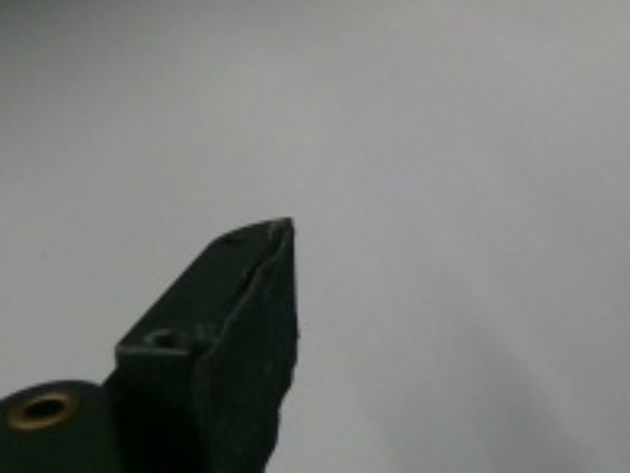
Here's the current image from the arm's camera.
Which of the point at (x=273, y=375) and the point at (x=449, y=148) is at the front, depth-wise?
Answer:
The point at (x=273, y=375).
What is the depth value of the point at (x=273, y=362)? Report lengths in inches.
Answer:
3.6 inches.
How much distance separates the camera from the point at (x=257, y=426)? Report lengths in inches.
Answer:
3.4 inches.
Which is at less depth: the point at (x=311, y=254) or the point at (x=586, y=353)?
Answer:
The point at (x=586, y=353).
